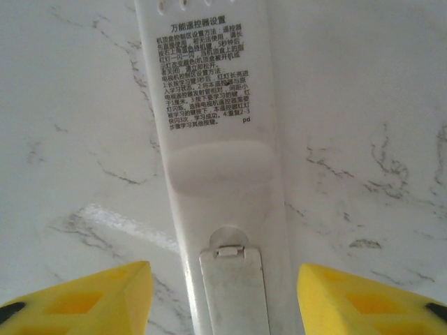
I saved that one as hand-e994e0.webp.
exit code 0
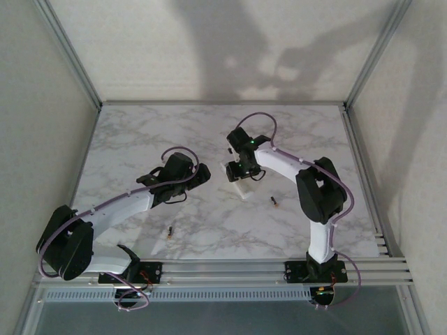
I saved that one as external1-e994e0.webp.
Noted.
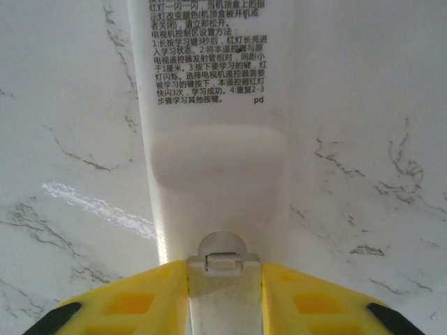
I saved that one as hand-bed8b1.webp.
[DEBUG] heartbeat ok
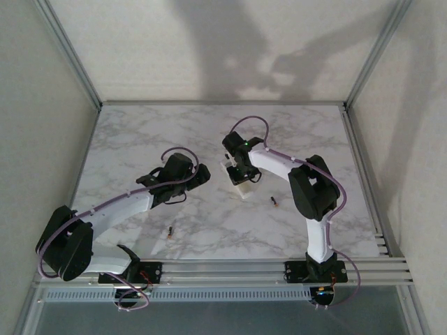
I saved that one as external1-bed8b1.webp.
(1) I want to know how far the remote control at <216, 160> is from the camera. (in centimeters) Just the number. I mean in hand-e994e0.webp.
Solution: 10.9
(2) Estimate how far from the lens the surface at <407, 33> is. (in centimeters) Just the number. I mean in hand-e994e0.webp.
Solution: 10.9
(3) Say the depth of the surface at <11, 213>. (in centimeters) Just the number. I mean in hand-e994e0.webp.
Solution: 14.5
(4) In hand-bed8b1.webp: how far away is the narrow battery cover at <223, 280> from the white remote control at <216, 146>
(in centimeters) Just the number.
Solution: 4.5
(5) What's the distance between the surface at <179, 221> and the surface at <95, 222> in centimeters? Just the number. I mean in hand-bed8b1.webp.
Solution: 4.4
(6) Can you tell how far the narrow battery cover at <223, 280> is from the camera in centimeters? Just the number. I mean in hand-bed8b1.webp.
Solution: 9.3
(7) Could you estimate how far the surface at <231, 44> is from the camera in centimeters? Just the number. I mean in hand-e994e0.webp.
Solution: 10.0
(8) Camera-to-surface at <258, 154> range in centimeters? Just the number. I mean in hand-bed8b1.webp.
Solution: 8.6
